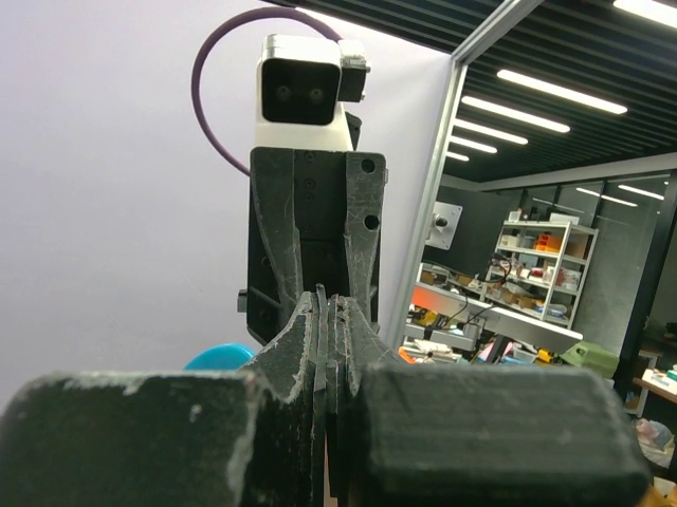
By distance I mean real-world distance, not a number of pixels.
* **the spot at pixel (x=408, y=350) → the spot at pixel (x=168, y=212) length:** 1004 mm
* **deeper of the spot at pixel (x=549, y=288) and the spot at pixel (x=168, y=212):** the spot at pixel (x=549, y=288)
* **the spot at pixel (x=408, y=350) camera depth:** 1513 mm
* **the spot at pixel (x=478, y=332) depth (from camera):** 1042 mm
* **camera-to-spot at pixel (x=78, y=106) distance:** 788 mm
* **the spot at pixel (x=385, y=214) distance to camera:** 890 mm
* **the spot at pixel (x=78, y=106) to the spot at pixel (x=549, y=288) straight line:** 5150 mm
